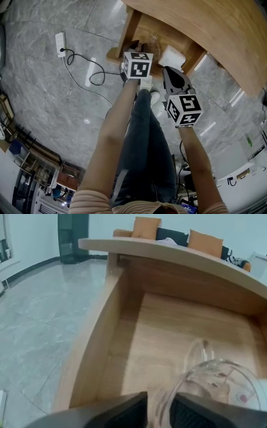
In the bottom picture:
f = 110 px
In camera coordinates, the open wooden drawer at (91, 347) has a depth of 106 mm.
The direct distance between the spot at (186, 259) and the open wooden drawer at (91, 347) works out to 131 mm.
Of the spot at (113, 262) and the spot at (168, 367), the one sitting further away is the spot at (113, 262).
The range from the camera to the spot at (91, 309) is 121 mm.
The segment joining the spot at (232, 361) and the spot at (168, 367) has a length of 112 mm.
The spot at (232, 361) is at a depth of 129 mm.
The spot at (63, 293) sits 1018 mm from the camera.
